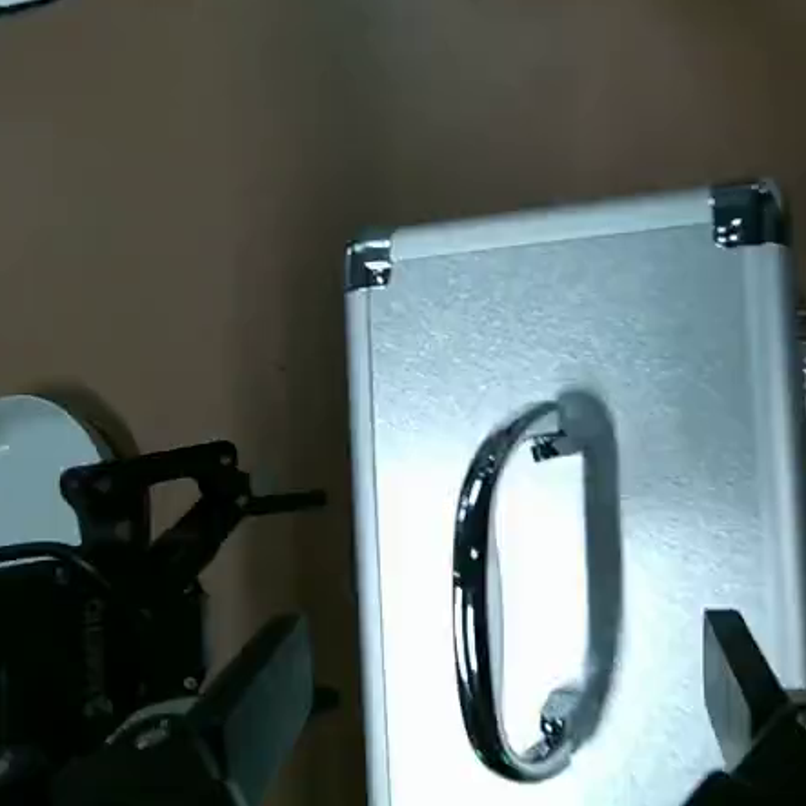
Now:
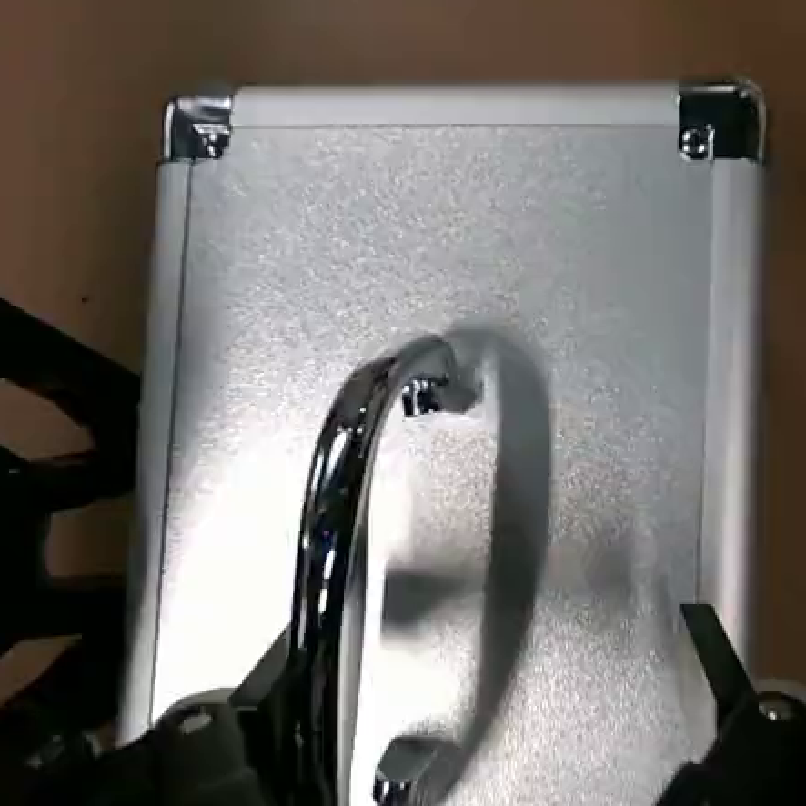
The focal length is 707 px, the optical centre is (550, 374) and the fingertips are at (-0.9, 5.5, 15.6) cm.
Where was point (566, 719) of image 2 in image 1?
[673, 674]
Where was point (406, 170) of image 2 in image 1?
[517, 278]
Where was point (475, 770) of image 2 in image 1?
[611, 712]
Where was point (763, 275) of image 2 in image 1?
[791, 329]
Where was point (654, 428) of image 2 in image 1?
[716, 456]
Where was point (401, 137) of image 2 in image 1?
[511, 255]
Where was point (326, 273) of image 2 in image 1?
[468, 360]
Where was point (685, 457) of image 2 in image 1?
[742, 475]
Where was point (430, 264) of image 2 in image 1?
[541, 347]
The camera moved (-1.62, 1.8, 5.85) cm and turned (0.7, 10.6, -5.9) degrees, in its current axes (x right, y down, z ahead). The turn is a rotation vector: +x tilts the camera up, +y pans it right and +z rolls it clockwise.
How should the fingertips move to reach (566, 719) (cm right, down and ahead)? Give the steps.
In image 1: (673, 674)
Lens distortion: small
Corrected for the turn = (673, 674) rotated by (-0.7, -10.6, 5.9) degrees = (510, 685)
Shift in x = 510 - 566 = -56 px
Pixels from centre = 510 - 550 = -40 px
Depth = (focal length * move right - pixels from centre * move ahead) / shift = (707 * (-1.62) - (-40) * 5.85) / (-56) = (-1145.34 - (-234)) / (-56) = -911.34 / (-56) = 16.3 cm
Right of the camera = (x - centre x) * depth / focal length = (566 - 550) * 16.3 / 707 = 0.4 cm
Down from the camera = (y - centre y) * depth / focal length = (719 - 374) * 16.3 / 707 = 8.0 cm
From the fingertips = (right, down, depth) - fingertips = (0.4, 8.0, 16.3) - (-0.9, 5.5, 15.6) = (1.3, 2.5, 0.7) cm
Between the fingers? no
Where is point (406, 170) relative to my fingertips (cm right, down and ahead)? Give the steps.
In image 1: (517, 278)
Lens distortion: small
Corrected for the turn = (517, 278) rotated by (-0.7, -10.6, 5.9) degrees = (394, 275)
Shift in y = 275 - 170 = 105 px
Pixels from centre = 275 - 374 = -99 px
Depth = (focal length * move down - pixels from centre * move ahead) / shift = (707 * 1.8 - (-99) * 5.85) / 105 = (1272.6 - (-579.15)) / 105 = 1851.75 / 105 = 17.6 cm
Right of the camera = (x - centre x) * depth / focal length = (406 - 550) * 17.6 / 707 = -3.6 cm
Down from the camera = (y - centre y) * depth / focal length = (170 - 374) * 17.6 / 707 = -5.1 cm
From the fingertips = (right, down, depth) - fingertips = (-3.6, -5.1, 17.6) - (-0.9, 5.5, 15.6) = (-2.7, -10.6, 2.0) cm
Between the fingers? no
